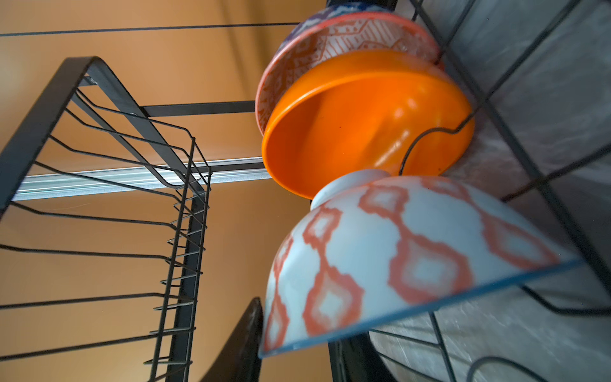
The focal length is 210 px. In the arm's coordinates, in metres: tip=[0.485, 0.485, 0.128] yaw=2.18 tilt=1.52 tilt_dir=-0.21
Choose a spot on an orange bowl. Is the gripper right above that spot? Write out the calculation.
Orange bowl: at (348, 118)
Where the gripper would land: (526, 286)
Error right in the image: about -0.107 m
Error up in the image: about -0.023 m, ignoring height (the point only appears above the landing spot because of the viewpoint)
Image right, in the arm's axes = (cos(yaw), sin(yaw)) = (cos(2.18), sin(2.18)) = (-0.572, 0.820)
Image up, in the arm's axes = (-sin(yaw), cos(yaw)) = (-0.820, -0.572)
Move = error right * image right + error up * image up = -0.107 * (-0.572, 0.820) + (-0.023) * (-0.820, -0.572) = (0.080, -0.075) m
Target = tip + move = (0.485, 0.485) + (0.080, -0.075) = (0.565, 0.410) m
Length of the move = sqrt(0.080^2 + (-0.075)^2) = 0.110 m
Lined up (within 0.02 m)? 0.110 >= 0.02, so no
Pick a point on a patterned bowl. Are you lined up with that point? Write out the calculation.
Patterned bowl: at (351, 27)
Where the gripper would land: (526, 286)
Error right in the image: about -0.111 m
Error up in the image: about 0.036 m
Image right, in the arm's axes = (cos(yaw), sin(yaw)) = (cos(2.18), sin(2.18)) = (-0.572, 0.820)
Image up, in the arm's axes = (-sin(yaw), cos(yaw)) = (-0.820, -0.572)
Move = error right * image right + error up * image up = -0.111 * (-0.572, 0.820) + 0.036 * (-0.820, -0.572) = (0.034, -0.112) m
Target = tip + move = (0.485, 0.485) + (0.034, -0.112) = (0.519, 0.373) m
Length of the move = sqrt(0.034^2 + (-0.112)^2) = 0.117 m
Lined up (within 0.02 m)? 0.117 >= 0.02, so no
